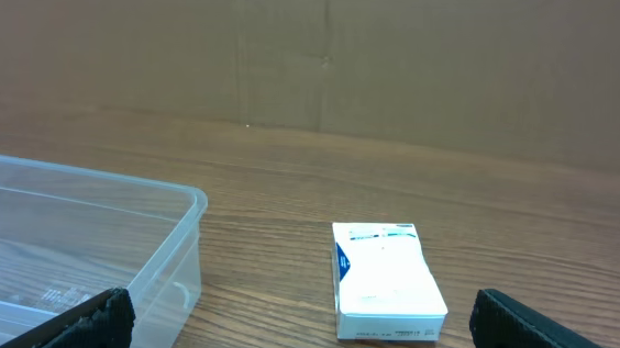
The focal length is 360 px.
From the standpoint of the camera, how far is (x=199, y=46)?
597 mm

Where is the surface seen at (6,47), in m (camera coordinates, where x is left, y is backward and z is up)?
(0.587, -0.664, 0.244)

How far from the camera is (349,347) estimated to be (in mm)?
275

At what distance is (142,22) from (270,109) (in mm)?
260

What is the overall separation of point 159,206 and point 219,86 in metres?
0.387

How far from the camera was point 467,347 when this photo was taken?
0.283 metres

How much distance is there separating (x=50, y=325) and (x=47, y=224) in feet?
1.074

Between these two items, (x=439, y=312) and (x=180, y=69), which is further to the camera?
(x=180, y=69)

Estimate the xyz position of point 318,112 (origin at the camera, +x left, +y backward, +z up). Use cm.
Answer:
(-1.4, -61.7, 10.6)

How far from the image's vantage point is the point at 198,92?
25.13 inches

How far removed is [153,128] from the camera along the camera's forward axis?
611mm

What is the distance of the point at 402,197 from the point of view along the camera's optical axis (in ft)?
1.538

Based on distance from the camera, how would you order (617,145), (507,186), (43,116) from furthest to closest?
(43,116)
(617,145)
(507,186)

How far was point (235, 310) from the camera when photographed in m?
0.298

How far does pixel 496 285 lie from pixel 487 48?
349 millimetres

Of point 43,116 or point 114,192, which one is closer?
point 114,192

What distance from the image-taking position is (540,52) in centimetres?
51.4

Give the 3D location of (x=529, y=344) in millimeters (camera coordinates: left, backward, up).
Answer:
(-44, -71, -34)

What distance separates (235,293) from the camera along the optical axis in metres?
0.313

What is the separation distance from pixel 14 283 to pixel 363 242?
31.4cm

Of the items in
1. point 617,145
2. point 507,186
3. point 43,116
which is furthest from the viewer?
point 43,116

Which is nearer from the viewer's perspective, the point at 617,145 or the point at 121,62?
the point at 617,145

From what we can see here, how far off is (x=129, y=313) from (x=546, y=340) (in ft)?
0.317
